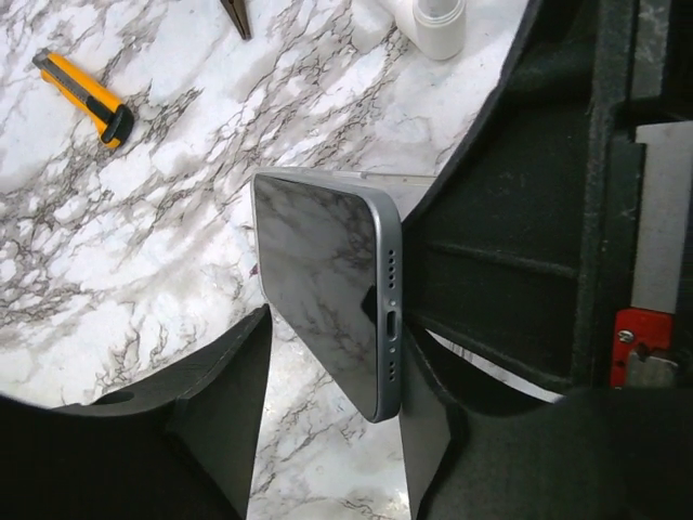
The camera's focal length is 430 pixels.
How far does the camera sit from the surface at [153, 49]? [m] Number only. 0.390
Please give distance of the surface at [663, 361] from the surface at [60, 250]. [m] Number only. 0.454
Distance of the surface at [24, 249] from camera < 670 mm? yes
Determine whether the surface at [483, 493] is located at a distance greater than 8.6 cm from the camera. no
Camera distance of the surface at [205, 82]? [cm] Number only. 36.9
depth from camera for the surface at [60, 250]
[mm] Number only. 389
